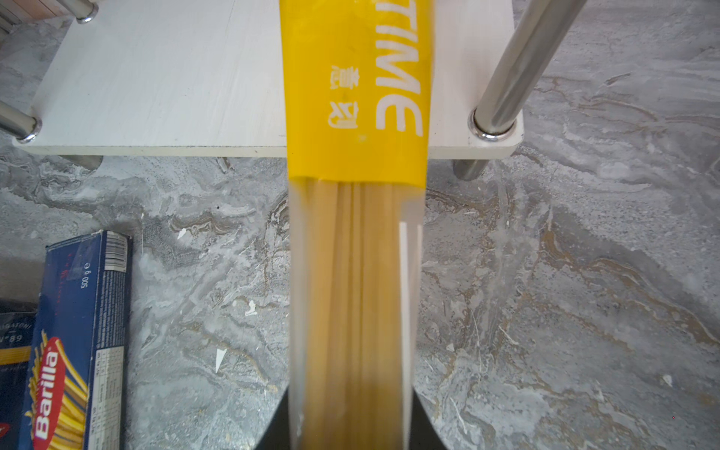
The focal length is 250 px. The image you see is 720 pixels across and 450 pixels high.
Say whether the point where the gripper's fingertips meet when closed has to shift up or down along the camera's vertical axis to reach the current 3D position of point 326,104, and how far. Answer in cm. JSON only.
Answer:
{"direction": "up", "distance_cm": 8.5}

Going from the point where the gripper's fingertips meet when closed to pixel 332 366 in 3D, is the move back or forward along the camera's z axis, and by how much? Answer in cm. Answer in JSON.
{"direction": "back", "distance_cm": 3.3}

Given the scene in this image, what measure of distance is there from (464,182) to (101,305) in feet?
1.179

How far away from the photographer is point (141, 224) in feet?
0.955

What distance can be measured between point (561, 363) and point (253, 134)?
29.7 cm

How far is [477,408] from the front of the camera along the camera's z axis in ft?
0.620

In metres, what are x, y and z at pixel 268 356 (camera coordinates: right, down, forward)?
(-0.066, 0.115, 0.225)

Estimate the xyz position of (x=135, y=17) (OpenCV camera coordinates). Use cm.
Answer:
(-24.6, -22.7, 29.8)

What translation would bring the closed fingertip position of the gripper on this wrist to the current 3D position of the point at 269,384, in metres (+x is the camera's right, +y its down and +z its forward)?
(-0.063, 0.084, 0.125)

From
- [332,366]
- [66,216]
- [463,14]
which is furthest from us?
[66,216]

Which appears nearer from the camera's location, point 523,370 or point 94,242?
point 523,370

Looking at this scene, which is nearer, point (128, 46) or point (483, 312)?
point (483, 312)

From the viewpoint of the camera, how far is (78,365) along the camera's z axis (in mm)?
215

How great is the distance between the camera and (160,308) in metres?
0.256

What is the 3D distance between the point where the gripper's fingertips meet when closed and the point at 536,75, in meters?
0.161

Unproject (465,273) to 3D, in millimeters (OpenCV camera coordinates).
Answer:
(107, 43, 217)

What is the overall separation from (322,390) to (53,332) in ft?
1.006

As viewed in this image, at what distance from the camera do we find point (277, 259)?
0.249 meters

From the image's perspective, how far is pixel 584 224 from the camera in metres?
0.211

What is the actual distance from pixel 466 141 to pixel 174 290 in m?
0.299

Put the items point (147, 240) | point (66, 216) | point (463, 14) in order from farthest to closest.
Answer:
1. point (66, 216)
2. point (147, 240)
3. point (463, 14)

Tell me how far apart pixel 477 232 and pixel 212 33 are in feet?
1.066

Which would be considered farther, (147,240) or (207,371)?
(147,240)

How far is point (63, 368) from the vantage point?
0.213 meters

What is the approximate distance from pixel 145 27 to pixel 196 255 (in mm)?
254

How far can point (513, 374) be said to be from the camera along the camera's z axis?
0.191 m

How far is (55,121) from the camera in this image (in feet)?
0.886
